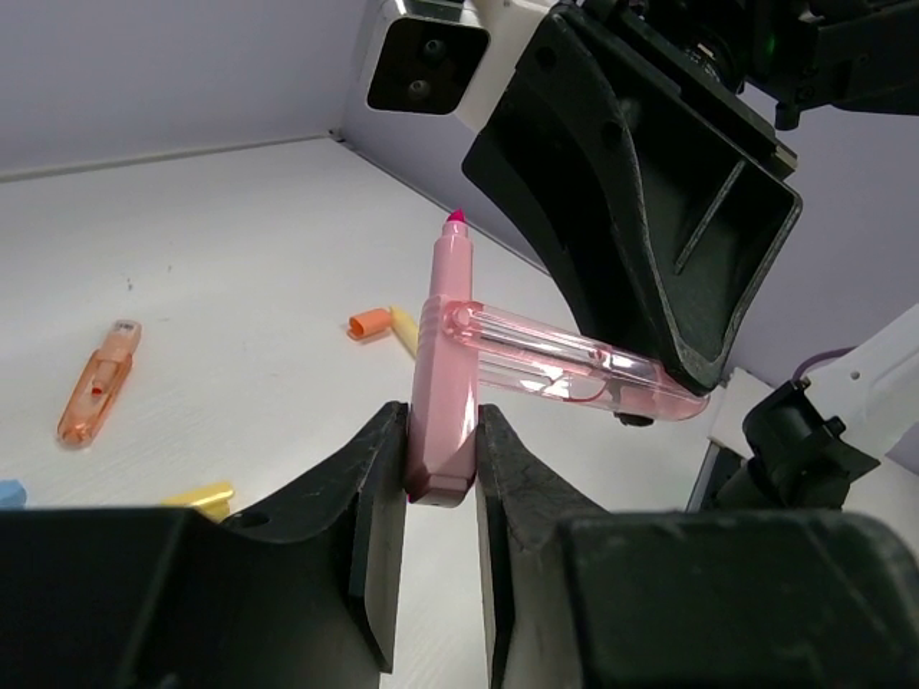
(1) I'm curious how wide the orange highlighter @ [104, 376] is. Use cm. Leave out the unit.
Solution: 2.8
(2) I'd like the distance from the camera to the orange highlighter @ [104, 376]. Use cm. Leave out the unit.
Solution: 40.2
